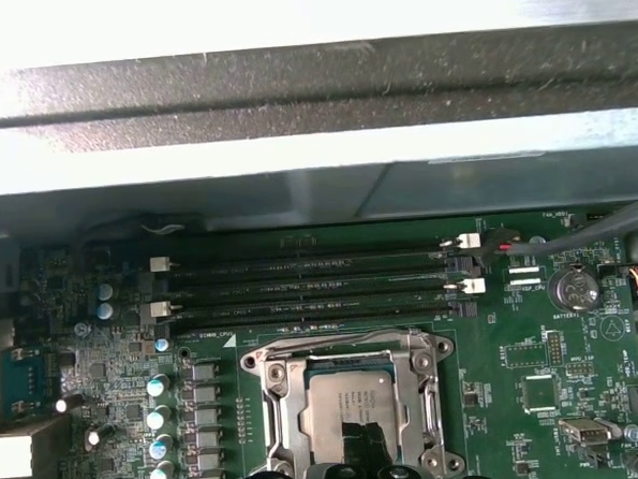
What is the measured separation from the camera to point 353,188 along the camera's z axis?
14.6cm

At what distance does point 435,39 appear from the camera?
0.204 ft

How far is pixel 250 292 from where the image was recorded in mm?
207

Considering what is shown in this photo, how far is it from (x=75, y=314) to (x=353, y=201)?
0.488ft

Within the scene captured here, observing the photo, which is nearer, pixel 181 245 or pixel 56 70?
pixel 56 70

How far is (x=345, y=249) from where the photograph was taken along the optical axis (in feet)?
0.689

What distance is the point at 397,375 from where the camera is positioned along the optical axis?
0.649 feet

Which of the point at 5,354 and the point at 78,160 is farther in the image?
the point at 5,354

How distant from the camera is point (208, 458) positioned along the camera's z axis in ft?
0.636

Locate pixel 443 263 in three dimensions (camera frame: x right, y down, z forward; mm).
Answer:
(60, 12, 206)

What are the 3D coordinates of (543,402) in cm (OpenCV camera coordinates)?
(10.9, 7.9, 20.5)

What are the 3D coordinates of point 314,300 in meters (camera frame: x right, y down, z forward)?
(-0.002, 0.029, 0.205)

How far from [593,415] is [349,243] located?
14.5cm

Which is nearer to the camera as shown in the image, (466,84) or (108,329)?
(466,84)

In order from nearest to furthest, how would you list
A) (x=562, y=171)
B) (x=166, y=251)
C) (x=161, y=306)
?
(x=562, y=171) → (x=161, y=306) → (x=166, y=251)

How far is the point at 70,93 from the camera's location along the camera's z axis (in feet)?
0.201

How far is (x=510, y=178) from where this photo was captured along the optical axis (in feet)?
0.473

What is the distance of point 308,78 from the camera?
0.062 meters

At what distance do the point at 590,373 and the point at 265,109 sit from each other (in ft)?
0.717

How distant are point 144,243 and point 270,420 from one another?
0.106 meters

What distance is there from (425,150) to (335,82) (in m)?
0.017

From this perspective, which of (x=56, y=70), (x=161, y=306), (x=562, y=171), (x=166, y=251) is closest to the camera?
(x=56, y=70)
